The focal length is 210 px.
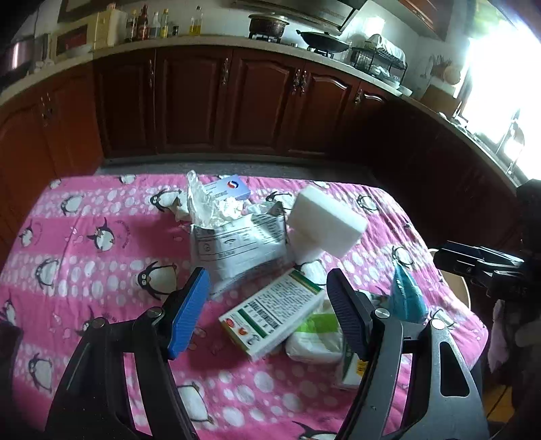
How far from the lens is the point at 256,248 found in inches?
8.06

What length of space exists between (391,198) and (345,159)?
3.844 ft

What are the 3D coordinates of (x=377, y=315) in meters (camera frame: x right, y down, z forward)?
(0.045, 0.038, 0.070)

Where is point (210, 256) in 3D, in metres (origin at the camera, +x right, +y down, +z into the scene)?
(-0.051, 0.031, 0.182)

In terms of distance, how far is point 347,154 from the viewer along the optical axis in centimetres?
146.1

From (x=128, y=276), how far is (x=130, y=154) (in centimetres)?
119.6

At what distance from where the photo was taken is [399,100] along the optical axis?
1113 mm

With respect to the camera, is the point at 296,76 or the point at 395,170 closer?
the point at 296,76

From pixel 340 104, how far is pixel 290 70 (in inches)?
15.94

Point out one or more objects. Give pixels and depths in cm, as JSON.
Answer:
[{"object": "foam block", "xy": [326, 221], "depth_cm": 22.5}, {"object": "green-and-white box", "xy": [273, 314], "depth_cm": 18.4}]

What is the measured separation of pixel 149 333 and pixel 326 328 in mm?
185

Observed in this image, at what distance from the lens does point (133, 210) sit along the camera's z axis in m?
0.270

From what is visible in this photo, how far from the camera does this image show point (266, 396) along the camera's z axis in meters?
0.152

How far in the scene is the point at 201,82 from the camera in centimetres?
87.7

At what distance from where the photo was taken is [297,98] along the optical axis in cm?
106.3

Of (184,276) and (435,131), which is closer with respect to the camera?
(184,276)

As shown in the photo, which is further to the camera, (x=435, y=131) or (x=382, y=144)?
(x=382, y=144)

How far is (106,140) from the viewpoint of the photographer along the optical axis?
918mm
